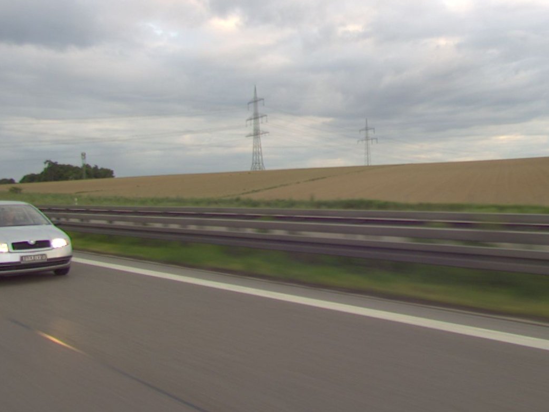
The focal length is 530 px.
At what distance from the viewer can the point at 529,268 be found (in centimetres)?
659

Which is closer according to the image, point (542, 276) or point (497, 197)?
point (542, 276)

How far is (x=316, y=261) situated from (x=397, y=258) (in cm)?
214

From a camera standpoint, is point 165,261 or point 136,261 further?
point 136,261

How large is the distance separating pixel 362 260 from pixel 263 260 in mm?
2167

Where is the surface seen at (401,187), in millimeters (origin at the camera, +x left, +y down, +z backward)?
(-18855, -2706, -76411)

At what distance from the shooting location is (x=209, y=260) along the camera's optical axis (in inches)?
444

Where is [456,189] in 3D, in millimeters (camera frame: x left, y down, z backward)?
(-22614, -1930, -63355)

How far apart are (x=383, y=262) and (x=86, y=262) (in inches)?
280

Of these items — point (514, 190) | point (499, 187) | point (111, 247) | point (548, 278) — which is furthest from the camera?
point (499, 187)

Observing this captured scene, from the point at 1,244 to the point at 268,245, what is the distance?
6.29 m

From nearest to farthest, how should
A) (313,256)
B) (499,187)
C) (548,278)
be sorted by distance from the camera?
(548,278) < (313,256) < (499,187)

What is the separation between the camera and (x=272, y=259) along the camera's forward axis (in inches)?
419

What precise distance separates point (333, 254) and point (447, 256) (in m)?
2.25

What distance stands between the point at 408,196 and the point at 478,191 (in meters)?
7.98

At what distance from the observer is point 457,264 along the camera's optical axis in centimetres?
743

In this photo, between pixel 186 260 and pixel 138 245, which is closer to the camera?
pixel 186 260

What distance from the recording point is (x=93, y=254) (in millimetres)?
14598

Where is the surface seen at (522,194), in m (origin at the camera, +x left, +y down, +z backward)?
(-25.00, -1.10, -50.50)

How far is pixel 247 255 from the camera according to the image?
1166 cm

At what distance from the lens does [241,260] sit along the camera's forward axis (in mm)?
10981

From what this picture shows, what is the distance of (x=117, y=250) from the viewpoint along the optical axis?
48.4 ft

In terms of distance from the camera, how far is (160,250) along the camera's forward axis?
44.7 feet
